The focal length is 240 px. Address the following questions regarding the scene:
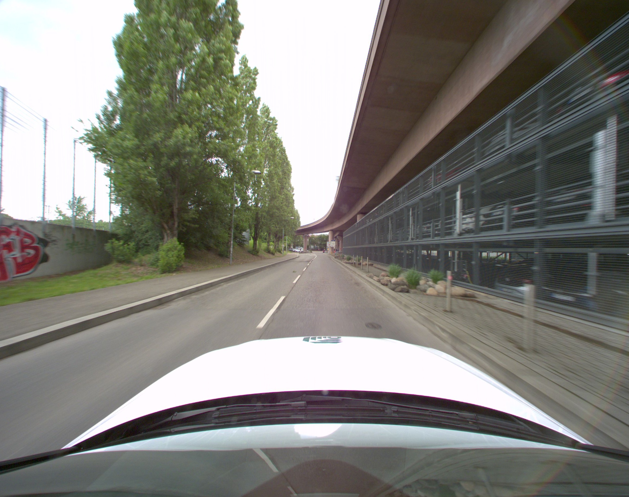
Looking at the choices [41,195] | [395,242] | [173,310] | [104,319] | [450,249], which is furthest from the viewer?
[395,242]

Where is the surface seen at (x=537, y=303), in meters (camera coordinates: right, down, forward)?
(5.68, 1.45, 6.12)

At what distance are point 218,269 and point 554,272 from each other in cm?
1654

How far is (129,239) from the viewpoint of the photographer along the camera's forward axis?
784 inches

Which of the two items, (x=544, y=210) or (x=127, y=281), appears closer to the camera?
(x=544, y=210)

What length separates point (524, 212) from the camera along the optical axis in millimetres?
6864

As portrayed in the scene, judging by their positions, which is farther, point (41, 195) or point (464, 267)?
point (41, 195)

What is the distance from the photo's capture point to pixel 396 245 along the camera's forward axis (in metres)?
17.7

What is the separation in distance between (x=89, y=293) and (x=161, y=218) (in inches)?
324

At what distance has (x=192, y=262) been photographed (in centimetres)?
1856

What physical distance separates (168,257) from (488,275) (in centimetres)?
1530

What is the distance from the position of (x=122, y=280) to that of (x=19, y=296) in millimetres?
3178

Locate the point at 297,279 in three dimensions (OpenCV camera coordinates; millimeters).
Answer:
(-1064, 1595, 11698)

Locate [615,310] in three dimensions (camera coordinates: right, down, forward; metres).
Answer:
(6.59, 1.40, 5.22)

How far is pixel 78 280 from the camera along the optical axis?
1027 cm

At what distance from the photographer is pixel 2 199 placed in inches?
375

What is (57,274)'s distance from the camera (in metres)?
12.7

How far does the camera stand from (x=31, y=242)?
10902 millimetres

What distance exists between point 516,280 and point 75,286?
1506 centimetres

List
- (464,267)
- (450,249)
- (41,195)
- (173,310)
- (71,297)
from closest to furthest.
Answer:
(173,310)
(71,297)
(464,267)
(450,249)
(41,195)

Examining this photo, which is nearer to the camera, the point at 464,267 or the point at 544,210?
the point at 544,210

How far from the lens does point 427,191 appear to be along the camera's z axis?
41.4 ft

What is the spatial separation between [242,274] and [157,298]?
694 cm
